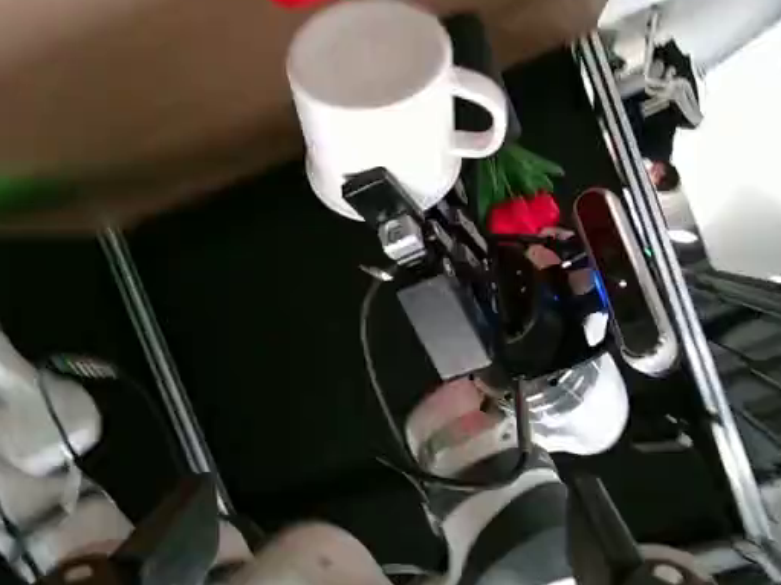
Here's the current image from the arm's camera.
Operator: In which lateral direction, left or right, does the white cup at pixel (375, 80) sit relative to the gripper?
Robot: Left.
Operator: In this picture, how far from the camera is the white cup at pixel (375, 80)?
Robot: Approximately 332 mm.
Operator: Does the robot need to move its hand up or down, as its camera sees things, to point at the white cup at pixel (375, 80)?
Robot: Up.
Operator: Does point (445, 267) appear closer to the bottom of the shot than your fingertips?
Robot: No.
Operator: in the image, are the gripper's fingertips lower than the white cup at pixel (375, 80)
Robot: Yes.
